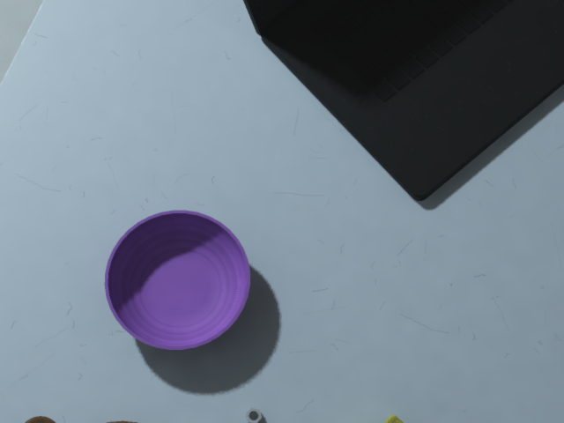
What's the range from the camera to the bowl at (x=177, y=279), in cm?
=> Around 107.8 cm
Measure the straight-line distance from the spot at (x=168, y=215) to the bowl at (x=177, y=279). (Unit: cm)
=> Around 6.1 cm
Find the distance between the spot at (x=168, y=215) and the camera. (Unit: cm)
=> Around 107.0 cm
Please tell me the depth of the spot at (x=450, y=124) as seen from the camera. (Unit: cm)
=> Around 112.4 cm
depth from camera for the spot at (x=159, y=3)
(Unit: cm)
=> Around 118.2 cm
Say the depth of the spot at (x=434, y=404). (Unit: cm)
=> Around 104.3 cm
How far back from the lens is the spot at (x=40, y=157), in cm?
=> Around 112.4 cm
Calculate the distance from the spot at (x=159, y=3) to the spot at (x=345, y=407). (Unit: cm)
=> Around 45.1 cm
